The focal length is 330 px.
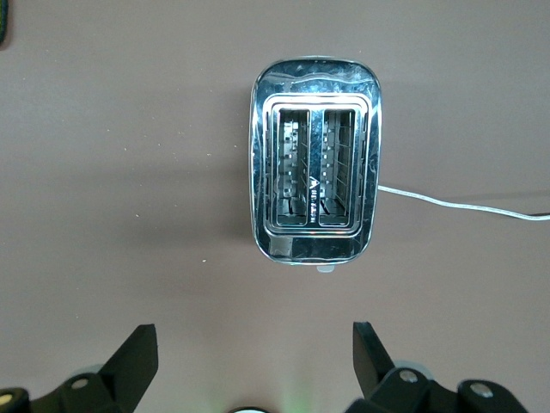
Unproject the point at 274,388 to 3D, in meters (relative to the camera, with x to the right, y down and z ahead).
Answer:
(-0.005, 0.370, 0.677)

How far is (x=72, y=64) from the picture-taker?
53.6 centimetres

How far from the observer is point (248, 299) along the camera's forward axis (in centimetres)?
63.0

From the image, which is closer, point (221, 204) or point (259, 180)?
point (259, 180)

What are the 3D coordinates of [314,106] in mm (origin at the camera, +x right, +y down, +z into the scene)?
(43, -114, 373)

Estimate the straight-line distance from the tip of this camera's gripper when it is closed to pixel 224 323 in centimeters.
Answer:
51.5

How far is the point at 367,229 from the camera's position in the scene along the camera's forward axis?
1.349 feet

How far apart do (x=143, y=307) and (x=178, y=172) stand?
275 mm

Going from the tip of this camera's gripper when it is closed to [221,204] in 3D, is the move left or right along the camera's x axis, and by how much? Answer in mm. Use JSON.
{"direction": "left", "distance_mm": 87}

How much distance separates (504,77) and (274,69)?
407mm

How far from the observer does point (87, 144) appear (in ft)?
1.852

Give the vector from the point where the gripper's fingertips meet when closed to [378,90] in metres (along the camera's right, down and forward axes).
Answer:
(0.125, -0.191, 0.207)

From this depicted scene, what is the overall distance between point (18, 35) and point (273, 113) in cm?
46.7

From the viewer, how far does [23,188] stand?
22.98 inches

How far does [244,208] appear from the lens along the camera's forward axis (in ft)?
1.929

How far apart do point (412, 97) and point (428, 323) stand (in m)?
0.421

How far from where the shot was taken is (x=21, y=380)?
680 mm

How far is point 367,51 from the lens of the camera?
0.524 metres

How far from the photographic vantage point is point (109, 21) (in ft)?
1.706

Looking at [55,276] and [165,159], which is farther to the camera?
[55,276]

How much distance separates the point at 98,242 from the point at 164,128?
245mm

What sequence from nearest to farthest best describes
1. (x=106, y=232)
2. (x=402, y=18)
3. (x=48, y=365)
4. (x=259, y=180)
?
(x=259, y=180)
(x=402, y=18)
(x=106, y=232)
(x=48, y=365)

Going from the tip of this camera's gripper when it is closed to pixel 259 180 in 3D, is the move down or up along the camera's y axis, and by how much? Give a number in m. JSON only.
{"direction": "up", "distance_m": 0.092}

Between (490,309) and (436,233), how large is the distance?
0.192 m

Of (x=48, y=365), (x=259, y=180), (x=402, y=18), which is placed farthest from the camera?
(x=48, y=365)

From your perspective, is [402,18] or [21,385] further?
[21,385]

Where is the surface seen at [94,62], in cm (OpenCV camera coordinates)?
(-29.7, -23.6, 53.4)
